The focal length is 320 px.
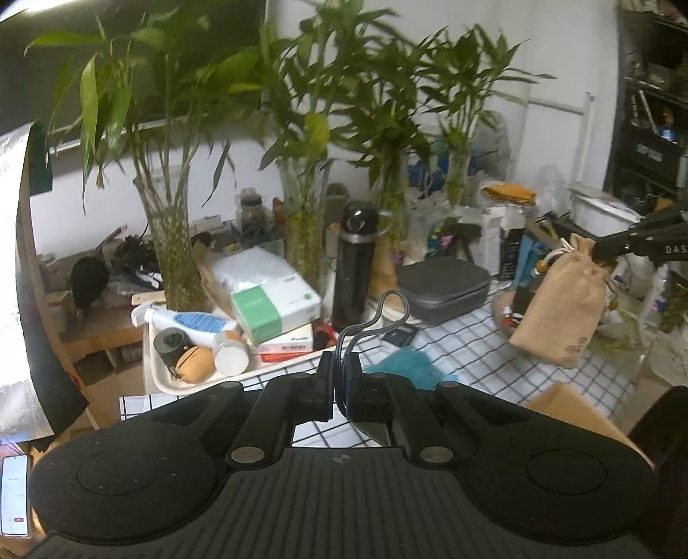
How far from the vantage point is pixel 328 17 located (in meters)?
0.362

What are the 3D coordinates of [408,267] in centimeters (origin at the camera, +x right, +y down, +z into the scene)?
(14.6, -4.1, 68.7)

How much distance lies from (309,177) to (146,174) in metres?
0.284

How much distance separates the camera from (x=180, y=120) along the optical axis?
1.391ft

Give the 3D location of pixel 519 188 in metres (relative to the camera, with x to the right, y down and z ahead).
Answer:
(0.591, -0.325, 0.905)

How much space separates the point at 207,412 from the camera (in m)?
0.075

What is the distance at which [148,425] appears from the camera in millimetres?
63

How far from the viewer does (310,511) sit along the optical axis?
0.146 ft

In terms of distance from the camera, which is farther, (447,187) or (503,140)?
(503,140)

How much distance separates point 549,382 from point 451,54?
2.578 feet

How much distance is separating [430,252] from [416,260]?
0.047 meters

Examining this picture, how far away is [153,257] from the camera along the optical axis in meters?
0.723

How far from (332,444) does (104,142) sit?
504 mm

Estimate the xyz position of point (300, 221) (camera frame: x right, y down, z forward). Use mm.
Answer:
(-76, -123, 592)

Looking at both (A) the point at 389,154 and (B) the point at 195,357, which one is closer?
(B) the point at 195,357

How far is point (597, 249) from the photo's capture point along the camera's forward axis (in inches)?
9.30

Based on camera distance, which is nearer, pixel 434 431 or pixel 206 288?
pixel 434 431

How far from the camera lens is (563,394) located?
0.274 meters

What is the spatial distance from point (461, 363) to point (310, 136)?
453 mm

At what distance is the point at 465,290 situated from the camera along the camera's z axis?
60.2cm

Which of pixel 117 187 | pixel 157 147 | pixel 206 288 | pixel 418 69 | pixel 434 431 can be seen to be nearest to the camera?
pixel 434 431

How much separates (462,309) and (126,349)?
854 millimetres

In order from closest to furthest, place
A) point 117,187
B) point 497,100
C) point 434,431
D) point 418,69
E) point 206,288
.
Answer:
point 434,431 < point 206,288 < point 418,69 < point 117,187 < point 497,100
